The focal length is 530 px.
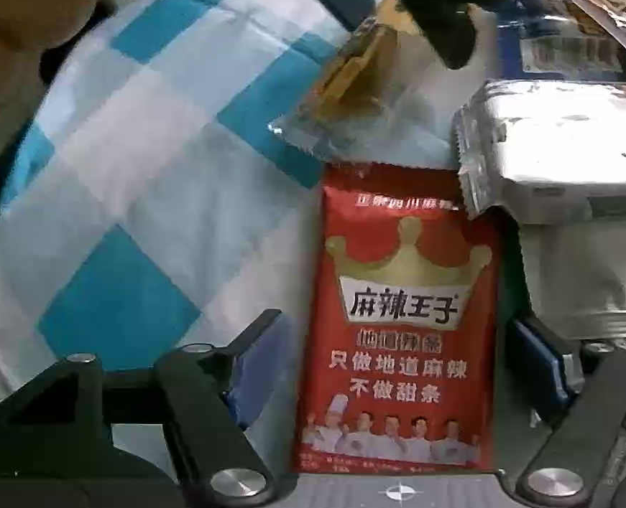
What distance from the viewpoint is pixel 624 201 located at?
13.7cm

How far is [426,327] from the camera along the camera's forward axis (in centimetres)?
15.2

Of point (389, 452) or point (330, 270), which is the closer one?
point (389, 452)

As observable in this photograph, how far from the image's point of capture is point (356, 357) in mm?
152

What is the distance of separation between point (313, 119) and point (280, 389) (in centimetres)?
9.5

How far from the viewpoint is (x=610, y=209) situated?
14.0 centimetres

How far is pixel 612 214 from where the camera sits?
141 millimetres

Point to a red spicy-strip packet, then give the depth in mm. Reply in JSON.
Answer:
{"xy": [409, 318], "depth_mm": 153}

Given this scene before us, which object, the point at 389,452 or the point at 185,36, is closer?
the point at 389,452

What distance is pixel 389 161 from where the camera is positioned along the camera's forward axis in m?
0.180

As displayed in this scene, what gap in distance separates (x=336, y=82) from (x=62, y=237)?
123mm

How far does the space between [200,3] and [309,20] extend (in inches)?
2.54

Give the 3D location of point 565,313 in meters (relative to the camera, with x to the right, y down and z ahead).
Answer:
(0.070, 0.018, 0.138)

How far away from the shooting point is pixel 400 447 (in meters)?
0.142

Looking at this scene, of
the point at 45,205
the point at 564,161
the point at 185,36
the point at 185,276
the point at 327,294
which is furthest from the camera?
the point at 185,36

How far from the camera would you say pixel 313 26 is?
212mm

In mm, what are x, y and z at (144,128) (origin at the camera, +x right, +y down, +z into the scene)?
(-71, -50, 212)

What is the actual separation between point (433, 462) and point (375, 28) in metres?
0.149
